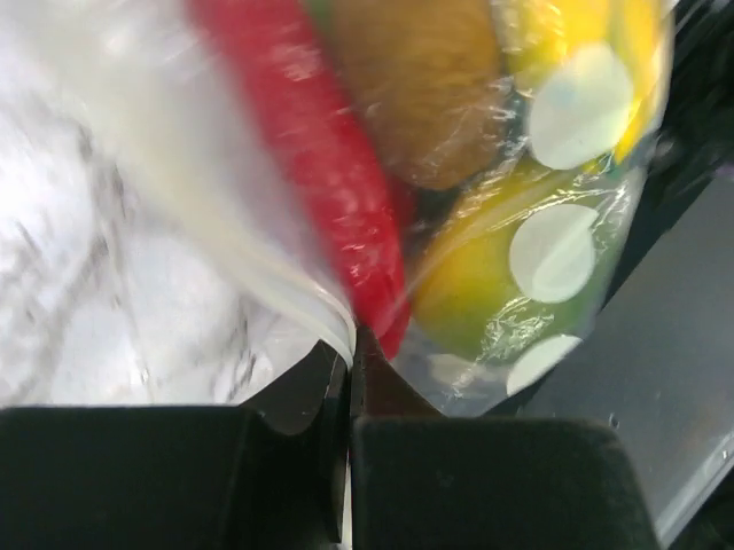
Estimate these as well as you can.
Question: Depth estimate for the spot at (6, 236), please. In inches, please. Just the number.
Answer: 7.5

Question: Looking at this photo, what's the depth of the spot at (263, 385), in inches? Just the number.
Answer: 10.6

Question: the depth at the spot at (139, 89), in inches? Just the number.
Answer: 7.6

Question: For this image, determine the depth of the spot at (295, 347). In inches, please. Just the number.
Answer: 10.6

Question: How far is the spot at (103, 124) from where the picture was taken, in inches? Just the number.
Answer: 7.6

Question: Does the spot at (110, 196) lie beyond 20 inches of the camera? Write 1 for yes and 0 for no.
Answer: 0

